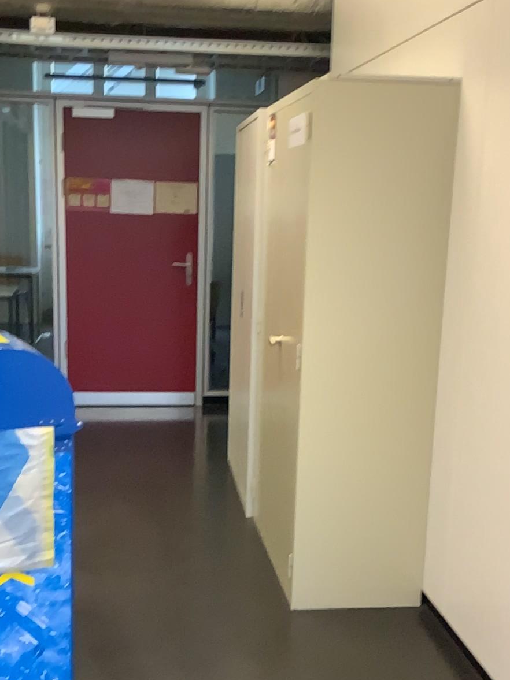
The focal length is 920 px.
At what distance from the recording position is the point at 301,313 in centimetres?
323

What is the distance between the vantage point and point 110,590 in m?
3.50

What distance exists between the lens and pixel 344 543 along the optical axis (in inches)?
133

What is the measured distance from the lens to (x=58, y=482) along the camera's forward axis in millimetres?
2608

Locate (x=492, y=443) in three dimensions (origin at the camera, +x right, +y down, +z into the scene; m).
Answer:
(0.74, 0.32, 2.89)

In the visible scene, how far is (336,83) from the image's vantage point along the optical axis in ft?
10.5

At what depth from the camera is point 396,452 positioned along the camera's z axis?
132 inches

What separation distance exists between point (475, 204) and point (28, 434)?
1.61 metres

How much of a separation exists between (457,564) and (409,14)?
7.06 feet

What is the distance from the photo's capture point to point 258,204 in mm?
4372

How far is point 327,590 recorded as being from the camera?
11.2 ft

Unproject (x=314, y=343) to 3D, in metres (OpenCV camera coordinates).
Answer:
(0.21, 0.01, 3.24)

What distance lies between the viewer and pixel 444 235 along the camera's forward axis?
328 centimetres

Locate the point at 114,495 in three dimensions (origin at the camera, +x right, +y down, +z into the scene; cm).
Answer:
(-71, 79, 463)

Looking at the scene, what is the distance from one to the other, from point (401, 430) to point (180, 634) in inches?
42.2
